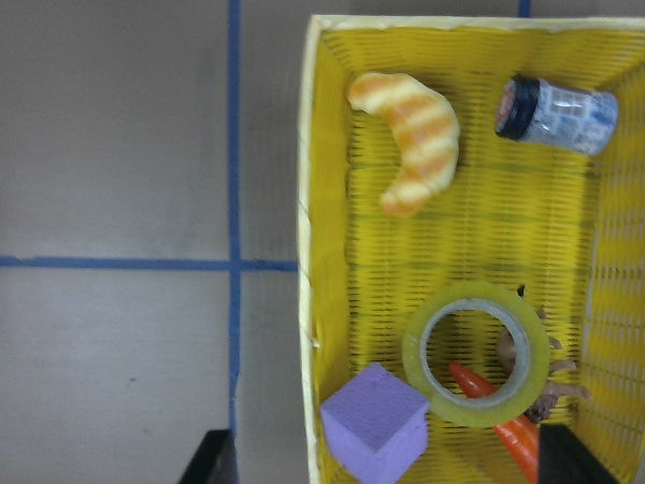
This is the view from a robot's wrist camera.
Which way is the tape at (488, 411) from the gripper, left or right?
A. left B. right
B. right
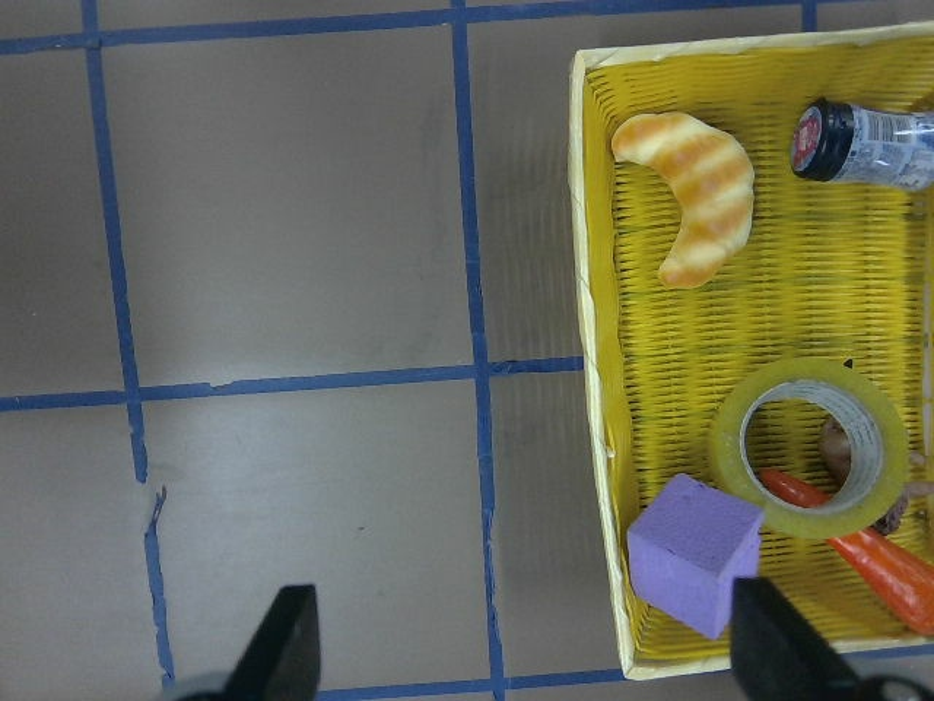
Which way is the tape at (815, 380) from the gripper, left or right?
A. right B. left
A. right
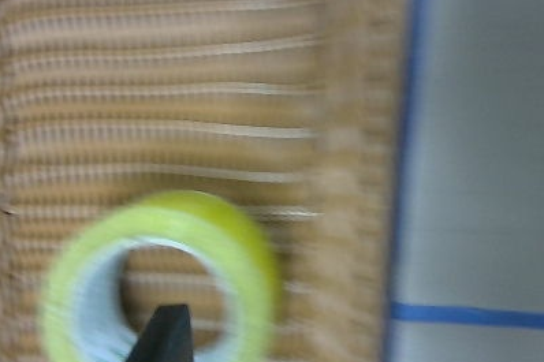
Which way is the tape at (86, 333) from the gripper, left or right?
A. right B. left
B. left
